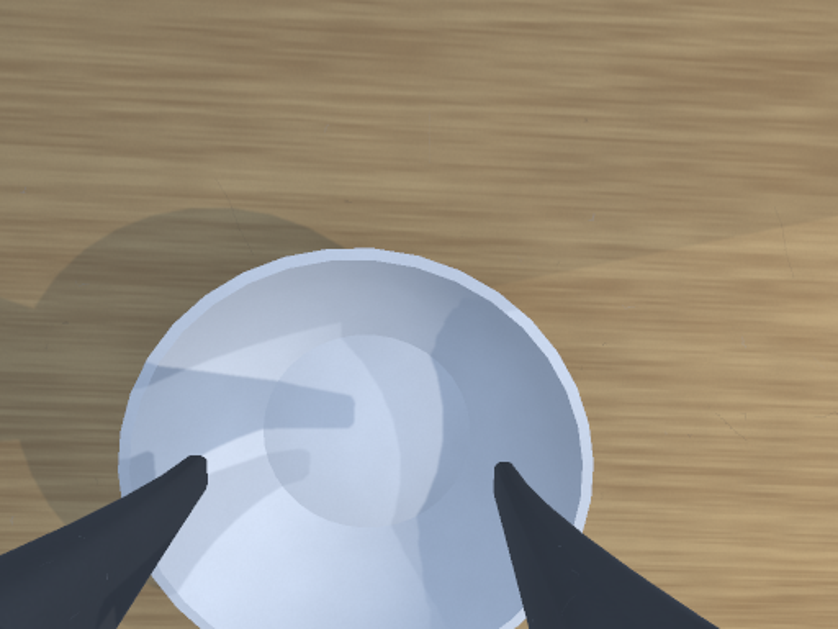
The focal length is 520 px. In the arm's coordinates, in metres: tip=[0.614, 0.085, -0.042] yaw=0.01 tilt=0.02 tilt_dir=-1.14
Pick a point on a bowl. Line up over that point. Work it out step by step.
Bowl: pixel (354, 444)
Going straight down, the gripper lands at: (362, 419)
Offset right in the image ≈ -0.002 m
Offset up in the image ≈ -0.009 m
Image right, in the arm's axes = (cos(yaw), sin(yaw)) = (cos(0.01), sin(0.01)) = (1.000, 0.010)
Image up, in the arm's axes = (-sin(yaw), cos(yaw)) = (-0.010, 1.000)
Move = offset right × image right + offset up × image up = -0.002 × (1.000, 0.010) + (-0.009) × (-0.010, 1.000) = (-0.002, -0.009) m
Goal = tip + move = (0.614, 0.085) + (-0.002, -0.009) = (0.612, 0.076) m
Length of the move = √((-0.002)² + (-0.009)²) = 0.009 m
Lined up to begin with (within 0.02 m)? 0.009 < 0.02, so yes
